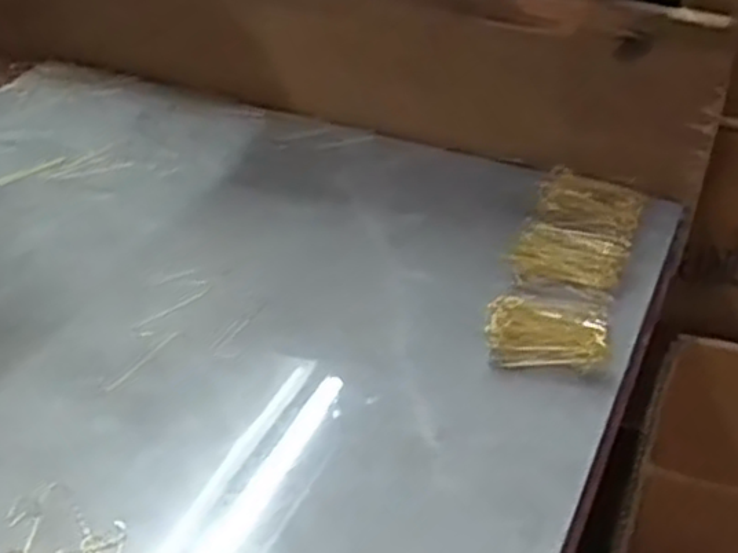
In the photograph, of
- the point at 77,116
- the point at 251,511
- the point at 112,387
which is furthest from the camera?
the point at 77,116

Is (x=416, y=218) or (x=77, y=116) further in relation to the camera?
(x=77, y=116)

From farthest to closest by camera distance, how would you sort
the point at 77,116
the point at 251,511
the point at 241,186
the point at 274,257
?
the point at 77,116 > the point at 241,186 > the point at 274,257 > the point at 251,511

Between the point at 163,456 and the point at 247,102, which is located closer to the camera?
the point at 163,456

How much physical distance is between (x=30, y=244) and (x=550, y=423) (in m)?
0.388

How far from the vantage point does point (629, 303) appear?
1.894 feet

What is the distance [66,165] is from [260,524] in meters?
0.402

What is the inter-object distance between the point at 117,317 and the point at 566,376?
0.954 ft

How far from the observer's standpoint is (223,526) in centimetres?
47.0

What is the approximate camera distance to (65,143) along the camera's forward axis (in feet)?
2.538

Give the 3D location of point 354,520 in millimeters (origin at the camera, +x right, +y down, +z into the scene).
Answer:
(-7, 126, 469)

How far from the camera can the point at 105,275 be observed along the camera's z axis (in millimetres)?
628

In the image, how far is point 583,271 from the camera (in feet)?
1.991

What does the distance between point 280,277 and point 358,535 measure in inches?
8.56

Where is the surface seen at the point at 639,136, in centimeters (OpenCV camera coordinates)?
(20.4, -10.5, 68.0)

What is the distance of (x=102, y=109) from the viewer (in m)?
0.818

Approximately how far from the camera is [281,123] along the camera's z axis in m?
0.789

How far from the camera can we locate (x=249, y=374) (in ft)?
1.813

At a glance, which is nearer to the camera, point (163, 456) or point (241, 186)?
point (163, 456)

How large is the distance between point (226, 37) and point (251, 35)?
1.27 inches

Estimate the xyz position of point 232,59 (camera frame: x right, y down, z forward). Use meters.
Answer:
(-0.123, -0.195, 0.818)

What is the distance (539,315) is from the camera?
56.6 cm

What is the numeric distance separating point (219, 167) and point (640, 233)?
331 millimetres
